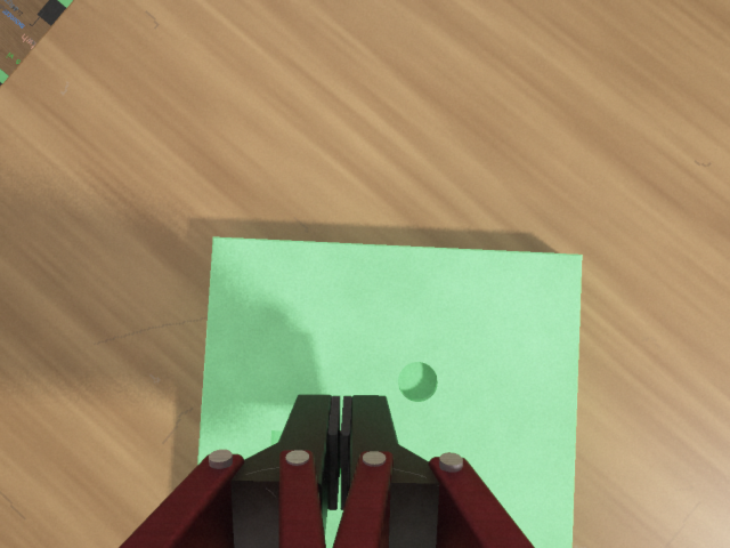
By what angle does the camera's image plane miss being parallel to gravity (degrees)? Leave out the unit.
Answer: 85
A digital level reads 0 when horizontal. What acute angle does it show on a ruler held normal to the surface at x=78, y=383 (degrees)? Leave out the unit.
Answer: 90
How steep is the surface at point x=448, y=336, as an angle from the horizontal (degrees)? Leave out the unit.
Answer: 0
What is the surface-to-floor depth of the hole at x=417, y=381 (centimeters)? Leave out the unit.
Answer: 0.5
